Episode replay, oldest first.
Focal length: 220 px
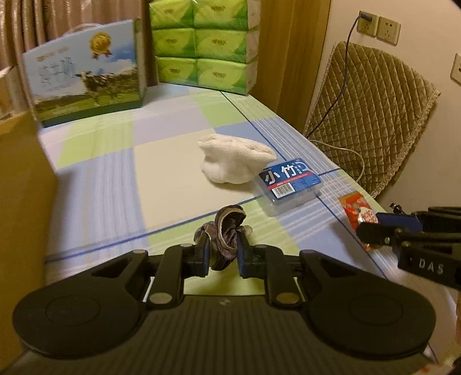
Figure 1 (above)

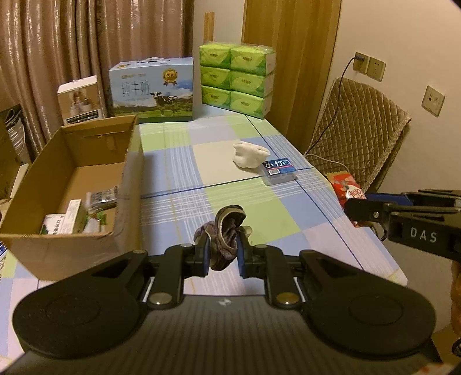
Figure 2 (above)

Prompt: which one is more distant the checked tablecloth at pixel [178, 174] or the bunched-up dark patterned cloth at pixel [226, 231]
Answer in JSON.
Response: {"result": "checked tablecloth"}

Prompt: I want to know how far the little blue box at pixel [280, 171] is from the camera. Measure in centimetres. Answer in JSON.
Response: {"result_cm": 49.7}

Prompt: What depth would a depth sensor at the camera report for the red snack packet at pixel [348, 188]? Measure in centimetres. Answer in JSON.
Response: {"result_cm": 19.4}

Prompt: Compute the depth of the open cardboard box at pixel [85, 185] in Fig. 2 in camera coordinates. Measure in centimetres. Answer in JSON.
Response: {"result_cm": 44.2}

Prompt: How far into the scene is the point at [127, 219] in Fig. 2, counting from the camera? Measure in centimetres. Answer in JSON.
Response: {"result_cm": 28.9}

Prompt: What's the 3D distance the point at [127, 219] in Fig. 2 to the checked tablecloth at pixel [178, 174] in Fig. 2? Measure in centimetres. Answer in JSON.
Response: {"result_cm": 23.4}

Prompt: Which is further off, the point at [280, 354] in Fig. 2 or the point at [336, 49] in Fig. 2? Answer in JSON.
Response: {"result": "point at [336, 49] in Fig. 2"}

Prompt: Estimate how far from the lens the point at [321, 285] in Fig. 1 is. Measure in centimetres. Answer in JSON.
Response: {"result_cm": 6.5}

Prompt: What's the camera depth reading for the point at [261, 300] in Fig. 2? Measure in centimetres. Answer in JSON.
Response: {"result_cm": 6.2}

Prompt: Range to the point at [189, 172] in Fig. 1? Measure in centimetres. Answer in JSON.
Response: {"result_cm": 30.0}

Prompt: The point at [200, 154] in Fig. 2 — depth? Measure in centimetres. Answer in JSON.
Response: {"result_cm": 57.3}

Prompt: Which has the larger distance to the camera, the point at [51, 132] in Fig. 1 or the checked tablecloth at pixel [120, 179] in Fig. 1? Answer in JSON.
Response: {"result": "point at [51, 132] in Fig. 1"}

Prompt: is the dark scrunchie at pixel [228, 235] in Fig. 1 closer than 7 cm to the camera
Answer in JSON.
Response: {"result": false}

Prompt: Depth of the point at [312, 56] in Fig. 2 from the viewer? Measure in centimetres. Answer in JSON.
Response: {"result_cm": 83.6}

